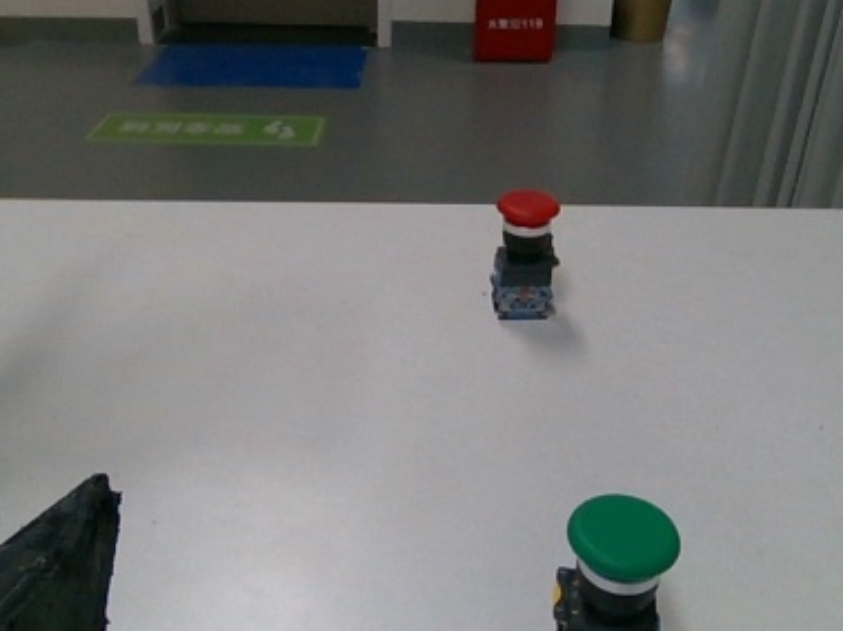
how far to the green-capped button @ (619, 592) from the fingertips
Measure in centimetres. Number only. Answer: 21.5
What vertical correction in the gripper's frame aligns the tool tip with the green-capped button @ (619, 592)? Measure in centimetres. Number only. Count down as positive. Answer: 15.9
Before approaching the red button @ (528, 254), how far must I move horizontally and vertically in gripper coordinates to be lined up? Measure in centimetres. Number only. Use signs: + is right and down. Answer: [6.9, 17.1]
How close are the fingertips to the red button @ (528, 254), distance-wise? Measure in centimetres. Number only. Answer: 44.4
